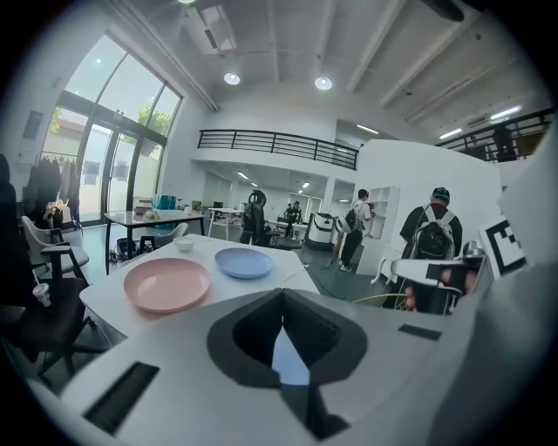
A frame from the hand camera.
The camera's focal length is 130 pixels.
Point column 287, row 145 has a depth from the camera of 169.7in.
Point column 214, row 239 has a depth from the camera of 31.3in.
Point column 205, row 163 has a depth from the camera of 204.7in.
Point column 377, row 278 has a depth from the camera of 75.5in.
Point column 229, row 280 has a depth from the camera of 16.5in.
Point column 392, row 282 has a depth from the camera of 74.8in.
